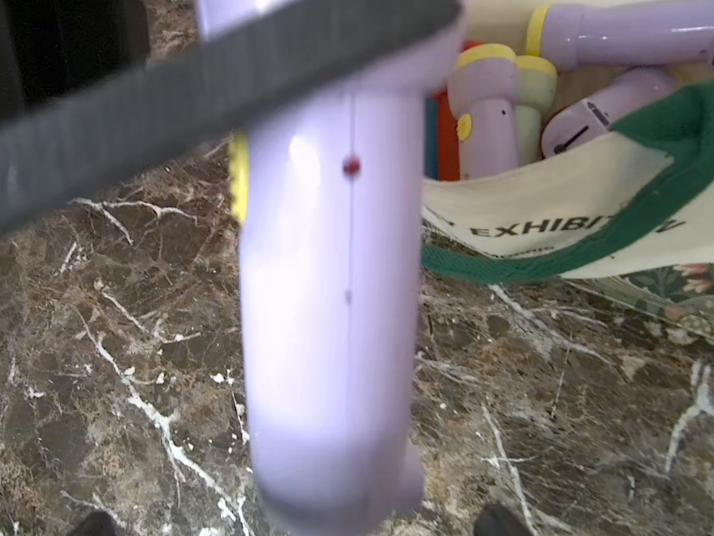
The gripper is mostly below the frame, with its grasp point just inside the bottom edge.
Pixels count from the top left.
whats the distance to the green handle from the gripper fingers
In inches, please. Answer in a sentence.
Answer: That's about 6.1 inches.
